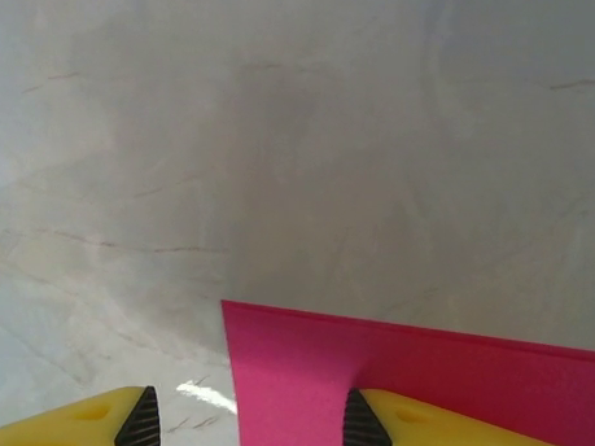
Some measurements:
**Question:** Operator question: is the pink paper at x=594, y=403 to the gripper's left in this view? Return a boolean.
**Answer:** False

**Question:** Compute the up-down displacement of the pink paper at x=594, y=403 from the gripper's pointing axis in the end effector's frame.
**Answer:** Up: 1.7 cm

